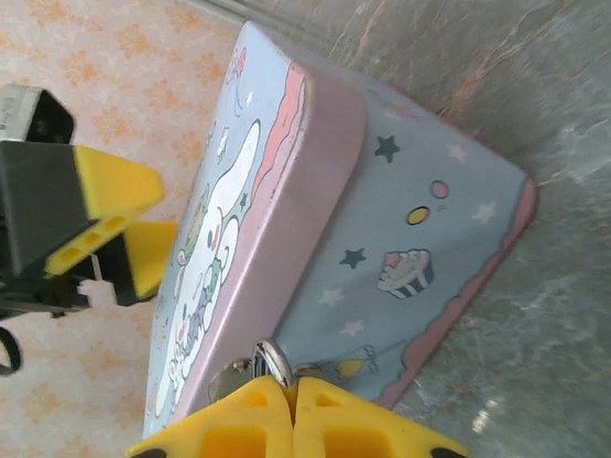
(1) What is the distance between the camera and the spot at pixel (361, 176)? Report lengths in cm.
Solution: Around 10.2 cm.
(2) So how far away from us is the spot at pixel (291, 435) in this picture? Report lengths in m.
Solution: The camera is 0.067 m from the spot at pixel (291, 435).
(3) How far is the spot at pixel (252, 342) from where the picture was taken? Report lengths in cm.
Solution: That's 11.8 cm.
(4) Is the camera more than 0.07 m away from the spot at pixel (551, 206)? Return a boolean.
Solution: True
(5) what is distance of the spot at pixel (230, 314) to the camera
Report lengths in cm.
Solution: It's roughly 11.2 cm from the lens.
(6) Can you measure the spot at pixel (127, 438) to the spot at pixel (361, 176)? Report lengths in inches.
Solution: roughly 27.9 in
